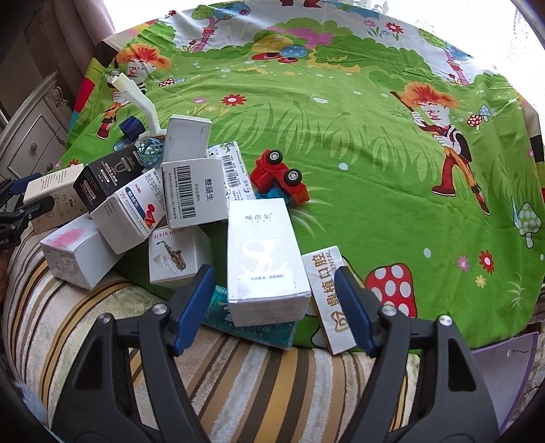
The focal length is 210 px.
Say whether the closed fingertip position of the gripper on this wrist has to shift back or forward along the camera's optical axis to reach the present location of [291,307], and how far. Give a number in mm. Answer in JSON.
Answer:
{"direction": "back", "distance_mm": 28}

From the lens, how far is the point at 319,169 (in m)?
0.208

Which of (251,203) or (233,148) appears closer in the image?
(251,203)

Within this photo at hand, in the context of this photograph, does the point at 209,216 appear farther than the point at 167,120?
No

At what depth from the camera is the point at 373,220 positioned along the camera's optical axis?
0.180 meters

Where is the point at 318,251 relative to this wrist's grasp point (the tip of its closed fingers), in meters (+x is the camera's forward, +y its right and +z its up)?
(0.025, 0.031, 0.007)

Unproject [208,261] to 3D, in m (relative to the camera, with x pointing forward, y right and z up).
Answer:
(0.154, -0.052, -0.039)

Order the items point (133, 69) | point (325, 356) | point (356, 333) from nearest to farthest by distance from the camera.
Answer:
point (356, 333)
point (325, 356)
point (133, 69)

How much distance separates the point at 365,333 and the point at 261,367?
7.5 centimetres

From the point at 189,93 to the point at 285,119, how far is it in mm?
192

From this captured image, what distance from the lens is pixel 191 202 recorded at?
0.386ft

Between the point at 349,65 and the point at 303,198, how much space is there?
32.4 centimetres

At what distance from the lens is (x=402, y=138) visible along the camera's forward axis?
23.0 cm

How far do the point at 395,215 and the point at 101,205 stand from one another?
250 mm

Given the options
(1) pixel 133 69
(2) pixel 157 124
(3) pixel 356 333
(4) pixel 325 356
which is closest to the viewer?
(3) pixel 356 333

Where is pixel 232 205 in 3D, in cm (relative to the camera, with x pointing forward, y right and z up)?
(14.9, -3.1, 0.4)

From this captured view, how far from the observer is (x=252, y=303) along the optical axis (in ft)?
0.308

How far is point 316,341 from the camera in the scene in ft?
0.450

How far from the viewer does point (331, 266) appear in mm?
148

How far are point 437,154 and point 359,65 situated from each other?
0.767 ft

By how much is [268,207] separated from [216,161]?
0.160ft

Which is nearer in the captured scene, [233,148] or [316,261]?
[316,261]

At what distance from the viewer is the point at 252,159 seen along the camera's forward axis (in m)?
0.217

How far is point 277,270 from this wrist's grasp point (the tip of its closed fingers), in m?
0.023

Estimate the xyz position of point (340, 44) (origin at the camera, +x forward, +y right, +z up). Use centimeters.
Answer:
(32.2, 13.8, 35.5)

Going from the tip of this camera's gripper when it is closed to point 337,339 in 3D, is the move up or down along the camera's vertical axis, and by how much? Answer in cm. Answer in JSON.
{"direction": "down", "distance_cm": 5.3}

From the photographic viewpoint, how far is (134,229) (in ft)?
0.398
